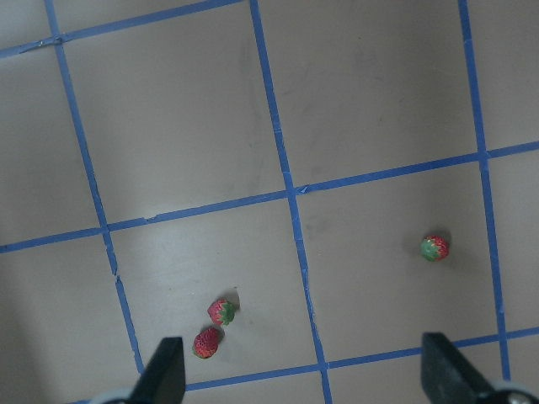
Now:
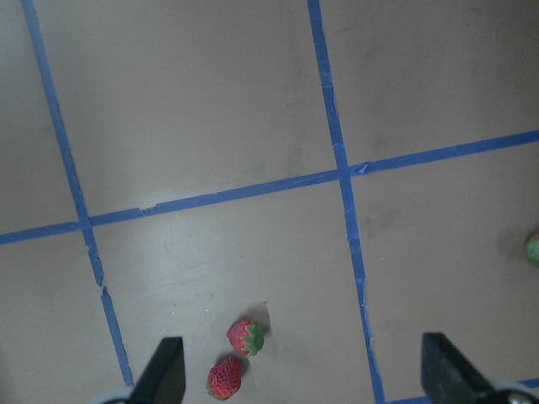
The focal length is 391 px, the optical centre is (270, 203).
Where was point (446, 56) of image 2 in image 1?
[360, 111]
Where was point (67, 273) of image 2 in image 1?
[91, 266]
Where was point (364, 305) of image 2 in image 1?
[308, 289]
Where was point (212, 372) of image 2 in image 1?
[197, 338]
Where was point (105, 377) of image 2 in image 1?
[117, 344]
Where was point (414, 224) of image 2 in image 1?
[342, 229]
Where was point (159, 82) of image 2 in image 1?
[158, 129]
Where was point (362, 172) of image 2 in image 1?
[303, 192]
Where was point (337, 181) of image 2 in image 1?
[286, 198]
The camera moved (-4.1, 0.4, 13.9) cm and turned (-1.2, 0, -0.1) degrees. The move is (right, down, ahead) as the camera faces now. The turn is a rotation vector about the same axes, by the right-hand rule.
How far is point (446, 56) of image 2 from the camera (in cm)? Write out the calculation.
Match in image 1: (360, 111)
Lens distortion: small
Without the rotation = (360, 111) rotated by (1.2, 0, 0.1) degrees = (361, 102)
Shift in x = 361 - 446 = -85 px
Pixels from centre = 361 - 270 = 91 px
Depth = (focal length · move right - pixels from centre · move ahead) / shift = (391 · (-4.1) - 91 · 13.9) / (-85) = (-1603.1 - 1264.9) / (-85) = -2868 / (-85) = 33.7 cm
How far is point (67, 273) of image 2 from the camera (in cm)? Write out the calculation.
Match in image 1: (91, 266)
Lens distortion: small
Without the rotation = (91, 266) rotated by (1.2, 0, 0.1) degrees = (91, 257)
Shift in x = 91 - 67 = 24 px
Pixels from centre = 91 - 270 = -179 px
Depth = (focal length · move right - pixels from centre · move ahead) / shift = (391 · (-4.1) - (-179) · 13.9) / 24 = (-1603.1 - (-2488.1)) / 24 = 885 / 24 = 36.9 cm
